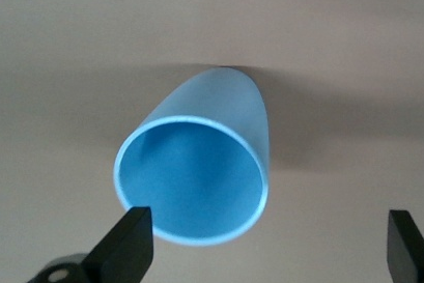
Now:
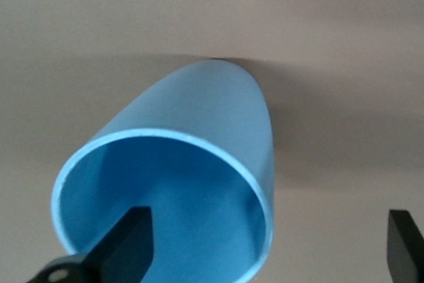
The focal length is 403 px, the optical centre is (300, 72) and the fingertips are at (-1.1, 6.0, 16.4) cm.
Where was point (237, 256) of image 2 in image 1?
[241, 210]
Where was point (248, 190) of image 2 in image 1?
[250, 159]
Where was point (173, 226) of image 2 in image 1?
[193, 191]
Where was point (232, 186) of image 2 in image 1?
[239, 157]
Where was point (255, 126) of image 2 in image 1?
[256, 117]
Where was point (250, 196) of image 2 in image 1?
[251, 164]
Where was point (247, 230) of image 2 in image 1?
[248, 190]
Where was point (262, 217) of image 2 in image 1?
[259, 180]
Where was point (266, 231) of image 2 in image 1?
[263, 188]
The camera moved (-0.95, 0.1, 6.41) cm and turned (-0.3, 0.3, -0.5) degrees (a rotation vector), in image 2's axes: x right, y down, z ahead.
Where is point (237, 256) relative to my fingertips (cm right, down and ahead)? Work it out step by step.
Same point in image 1: (241, 210)
Lens distortion: small
With the camera's turn undone = (241, 210) rotated by (0.3, -0.3, 0.5) degrees = (238, 207)
Parallax in y = 207 - 256 = -49 px
Pixels from centre = 207 - 72 = 135 px
Depth = (focal length · move down - pixels from centre · move ahead) / parallax = (403 · 0.1 - 135 · 6.41) / (-49) = (40.3 - 865.35) / (-49) = -825.05 / (-49) = 16.8 cm
Right of the camera = (x - centre x) · depth / focal length = (237 - 300) · 16.8 / 403 = -2.6 cm
Down from the camera = (y - centre y) · depth / focal length = (256 - 72) · 16.8 / 403 = 7.7 cm
Offset = (right, down, depth) - fingertips = (-2.6, 7.7, 16.8) - (-1.1, 6.0, 16.4) = (-1.5, 1.7, 0.4) cm
If I closed now, would that point be between the fingertips? no
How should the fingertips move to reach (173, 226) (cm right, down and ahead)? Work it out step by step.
Same point in image 1: (193, 191)
Lens distortion: small
With the camera's turn undone = (193, 191) rotated by (0.3, -0.3, 0.5) degrees = (190, 188)
Parallax in y = 188 - 226 = -38 px
Pixels from centre = 188 - 72 = 116 px
Depth = (focal length · move down - pixels from centre · move ahead) / parallax = (403 · 0.1 - 116 · 6.41) / (-38) = (40.3 - 743.56) / (-38) = -703.26 / (-38) = 18.5 cm
Right of the camera = (x - centre x) · depth / focal length = (173 - 300) · 18.5 / 403 = -5.8 cm
Down from the camera = (y - centre y) · depth / focal length = (226 - 72) · 18.5 / 403 = 7.1 cm
Offset = (right, down, depth) - fingertips = (-5.8, 7.1, 18.5) - (-1.1, 6.0, 16.4) = (-4.7, 1.1, 2.1) cm
If I closed now, would that point be between the fingertips? no
